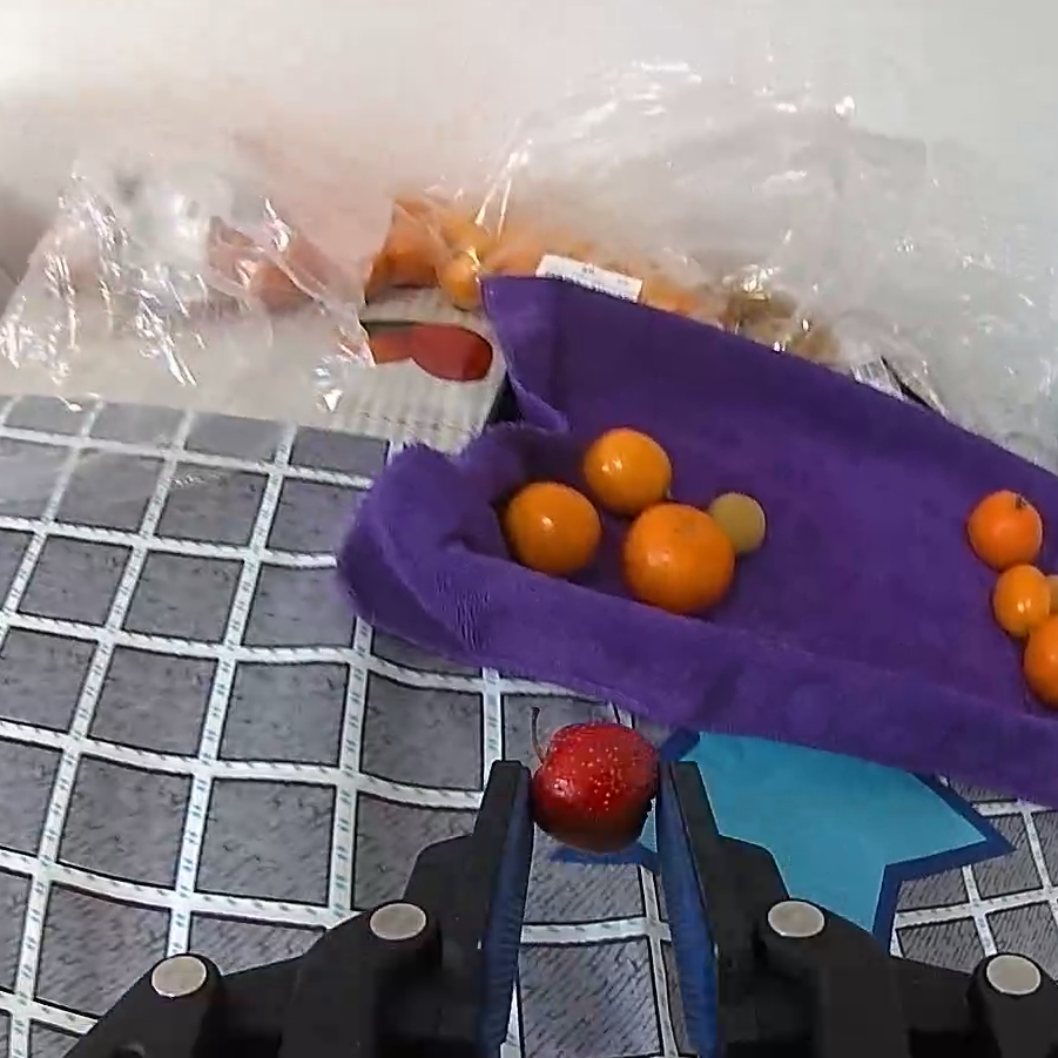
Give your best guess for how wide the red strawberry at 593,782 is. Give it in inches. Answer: 0.7
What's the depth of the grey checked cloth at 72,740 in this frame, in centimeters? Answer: 16.5
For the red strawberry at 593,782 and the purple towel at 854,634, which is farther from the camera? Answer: purple towel
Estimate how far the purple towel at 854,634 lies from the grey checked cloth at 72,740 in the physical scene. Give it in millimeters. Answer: 278
